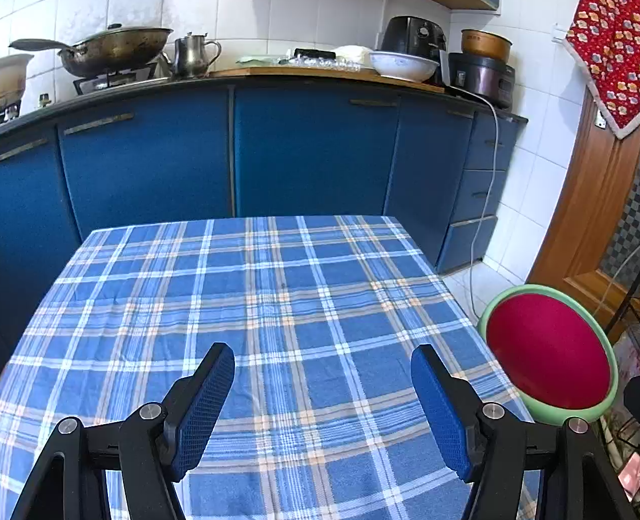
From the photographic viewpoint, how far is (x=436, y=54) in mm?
872

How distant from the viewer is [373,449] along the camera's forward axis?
0.208m

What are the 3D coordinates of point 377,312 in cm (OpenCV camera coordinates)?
(6.5, 5.9, 34.3)

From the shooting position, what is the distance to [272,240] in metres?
0.462

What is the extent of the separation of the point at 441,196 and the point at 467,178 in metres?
0.161

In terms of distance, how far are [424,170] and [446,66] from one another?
411 millimetres

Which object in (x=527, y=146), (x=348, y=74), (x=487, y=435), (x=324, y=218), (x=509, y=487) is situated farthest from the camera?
(x=527, y=146)

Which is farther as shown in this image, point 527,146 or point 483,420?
point 527,146

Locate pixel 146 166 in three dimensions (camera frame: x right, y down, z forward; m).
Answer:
(-0.359, -0.195, 0.551)

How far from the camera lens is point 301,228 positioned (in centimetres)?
49.7

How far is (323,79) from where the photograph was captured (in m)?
0.635

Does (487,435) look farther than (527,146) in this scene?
No

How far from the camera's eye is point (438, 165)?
97.0 cm

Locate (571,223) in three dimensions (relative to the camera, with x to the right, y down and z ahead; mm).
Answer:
(1029, -156, 963)

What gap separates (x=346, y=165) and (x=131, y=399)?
72.6 cm

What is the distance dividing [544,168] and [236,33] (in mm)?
1365

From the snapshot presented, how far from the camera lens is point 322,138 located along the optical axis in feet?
2.362

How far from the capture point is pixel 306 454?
0.203 m

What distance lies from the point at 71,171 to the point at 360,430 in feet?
2.196

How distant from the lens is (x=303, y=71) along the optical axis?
1.868 feet

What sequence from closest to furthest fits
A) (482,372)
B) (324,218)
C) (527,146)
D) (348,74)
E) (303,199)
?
(482,372) < (324,218) < (348,74) < (303,199) < (527,146)

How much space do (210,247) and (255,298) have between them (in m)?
0.137

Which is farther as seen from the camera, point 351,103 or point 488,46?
point 488,46
